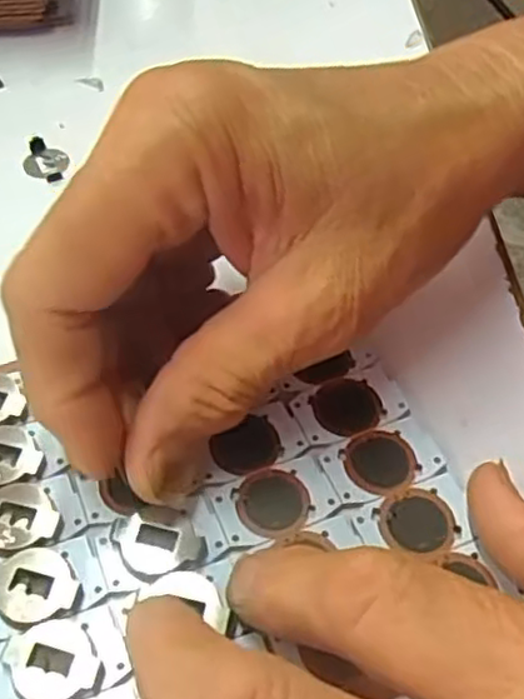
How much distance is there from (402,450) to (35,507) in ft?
0.309

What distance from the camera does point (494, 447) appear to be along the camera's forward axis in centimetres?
21.2

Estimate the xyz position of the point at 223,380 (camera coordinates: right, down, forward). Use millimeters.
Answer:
(-9, 7, 174)

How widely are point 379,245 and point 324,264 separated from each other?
0.013 meters

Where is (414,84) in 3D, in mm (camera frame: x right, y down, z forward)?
(34, -59, 173)

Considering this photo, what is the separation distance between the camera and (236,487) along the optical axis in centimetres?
19.8

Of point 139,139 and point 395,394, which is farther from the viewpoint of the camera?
point 395,394

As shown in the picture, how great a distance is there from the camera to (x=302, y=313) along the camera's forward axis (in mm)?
168

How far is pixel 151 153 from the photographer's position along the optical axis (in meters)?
0.149

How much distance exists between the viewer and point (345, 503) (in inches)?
7.72

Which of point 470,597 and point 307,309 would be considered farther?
point 307,309

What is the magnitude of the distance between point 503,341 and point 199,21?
20.8cm

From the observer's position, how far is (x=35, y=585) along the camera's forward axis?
17.6 cm

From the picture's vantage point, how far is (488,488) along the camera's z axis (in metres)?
0.188

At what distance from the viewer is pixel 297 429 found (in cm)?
20.8

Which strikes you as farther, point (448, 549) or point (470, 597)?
point (448, 549)

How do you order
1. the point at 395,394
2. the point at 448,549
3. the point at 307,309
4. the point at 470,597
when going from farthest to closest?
the point at 395,394, the point at 448,549, the point at 307,309, the point at 470,597

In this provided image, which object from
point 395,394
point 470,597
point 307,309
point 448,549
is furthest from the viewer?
point 395,394

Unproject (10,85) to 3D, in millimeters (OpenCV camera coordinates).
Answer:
(-102, -107, 306)

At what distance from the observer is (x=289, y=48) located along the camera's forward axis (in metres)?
0.339

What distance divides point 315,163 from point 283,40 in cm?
20.6

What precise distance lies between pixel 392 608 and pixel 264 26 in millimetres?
286

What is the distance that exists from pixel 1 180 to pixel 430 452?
0.176 meters
